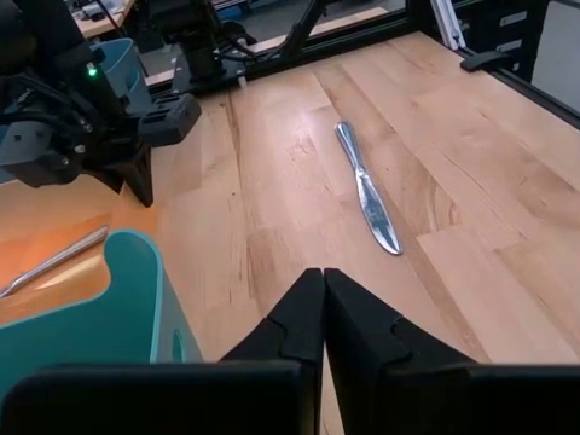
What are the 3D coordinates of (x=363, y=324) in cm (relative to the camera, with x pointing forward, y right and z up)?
(7.1, 1.3, -1.9)

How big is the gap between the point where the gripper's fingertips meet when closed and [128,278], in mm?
167

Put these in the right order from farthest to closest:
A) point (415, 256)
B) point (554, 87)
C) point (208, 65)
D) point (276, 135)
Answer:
point (554, 87), point (208, 65), point (276, 135), point (415, 256)

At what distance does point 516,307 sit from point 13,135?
1.247 ft

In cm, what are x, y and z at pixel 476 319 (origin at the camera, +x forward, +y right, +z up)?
(26.3, 12.6, -6.9)

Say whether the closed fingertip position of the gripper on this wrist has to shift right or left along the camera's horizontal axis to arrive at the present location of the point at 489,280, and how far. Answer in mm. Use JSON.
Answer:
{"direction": "right", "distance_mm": 136}

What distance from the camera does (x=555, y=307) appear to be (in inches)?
10.14

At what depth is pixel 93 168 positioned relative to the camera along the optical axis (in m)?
0.342

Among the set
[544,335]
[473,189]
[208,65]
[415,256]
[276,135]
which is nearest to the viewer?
[544,335]

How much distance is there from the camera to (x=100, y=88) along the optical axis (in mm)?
315

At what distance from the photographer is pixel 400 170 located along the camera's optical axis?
0.399m

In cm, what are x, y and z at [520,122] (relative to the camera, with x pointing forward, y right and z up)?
(41.5, 24.5, 10.1)

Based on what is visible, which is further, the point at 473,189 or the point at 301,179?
the point at 301,179

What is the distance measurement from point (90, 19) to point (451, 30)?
6.347 feet

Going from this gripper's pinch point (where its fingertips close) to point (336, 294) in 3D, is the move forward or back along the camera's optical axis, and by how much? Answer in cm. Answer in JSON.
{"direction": "back", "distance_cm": 2.3}

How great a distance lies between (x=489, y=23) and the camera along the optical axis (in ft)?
2.206

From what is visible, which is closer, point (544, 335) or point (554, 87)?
point (544, 335)

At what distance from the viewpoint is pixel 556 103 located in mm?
424

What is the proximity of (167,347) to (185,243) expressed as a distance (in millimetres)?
233

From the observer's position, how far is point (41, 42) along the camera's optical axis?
0.278 meters

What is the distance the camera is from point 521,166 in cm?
36.5

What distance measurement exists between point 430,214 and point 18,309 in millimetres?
395

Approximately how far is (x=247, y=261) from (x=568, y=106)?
14.78 inches

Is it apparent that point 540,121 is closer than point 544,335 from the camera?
No

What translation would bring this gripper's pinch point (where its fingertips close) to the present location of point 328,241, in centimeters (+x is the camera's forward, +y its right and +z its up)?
(24.0, 2.4, -0.1)

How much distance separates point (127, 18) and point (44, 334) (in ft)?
6.858

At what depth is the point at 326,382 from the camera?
25.4 centimetres
